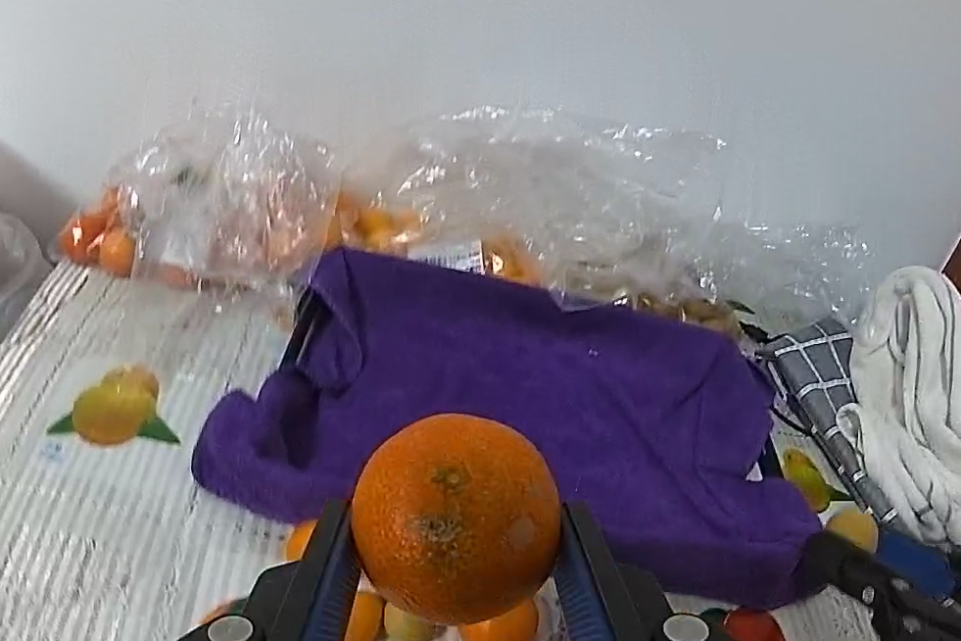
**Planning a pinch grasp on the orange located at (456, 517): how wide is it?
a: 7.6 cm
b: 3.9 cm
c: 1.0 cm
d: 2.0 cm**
b

